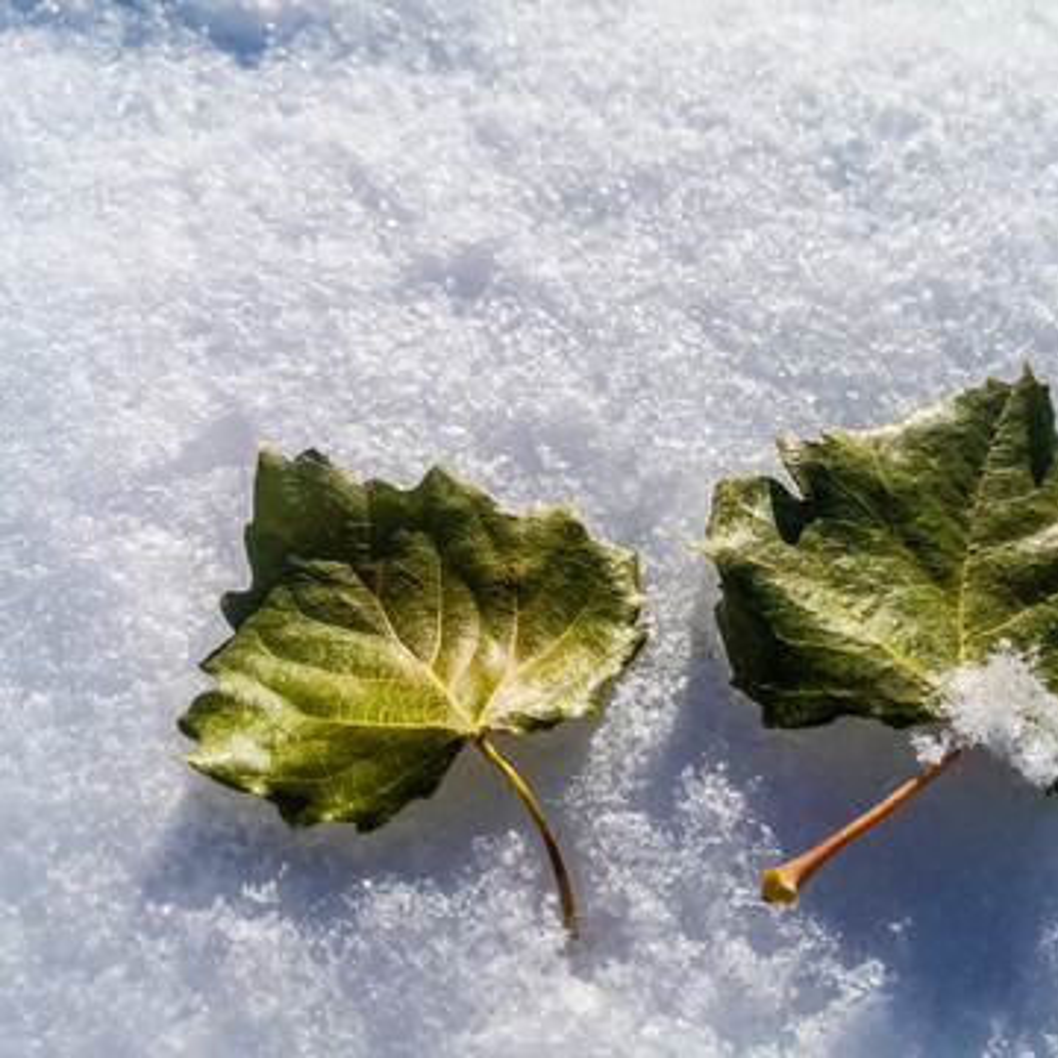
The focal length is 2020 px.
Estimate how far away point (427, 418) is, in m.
0.358
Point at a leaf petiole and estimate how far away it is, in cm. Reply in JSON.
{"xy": [821, 853], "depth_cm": 31.5}
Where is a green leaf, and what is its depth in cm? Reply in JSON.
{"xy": [977, 586], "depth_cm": 32.7}
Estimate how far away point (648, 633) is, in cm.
32.9
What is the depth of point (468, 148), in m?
0.386
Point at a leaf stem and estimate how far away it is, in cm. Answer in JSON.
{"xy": [542, 830], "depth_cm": 31.8}
